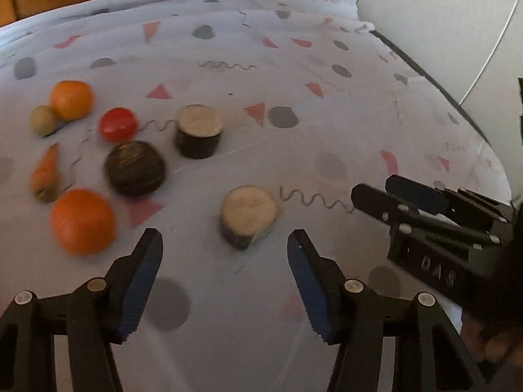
Q: Estimate how far from the lens the beige round fruit near (42,119) is. Answer in centimetres. Format: JSON
A: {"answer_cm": 17.8}
Q: How far from the camera would you say the dark round fruit near (134,167) is, in centimetres? Format: JSON
A: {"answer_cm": 15.9}
Q: Quick check: width of the dark round fruit near (134,167), in centimetres? Format: JSON
A: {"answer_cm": 3.8}
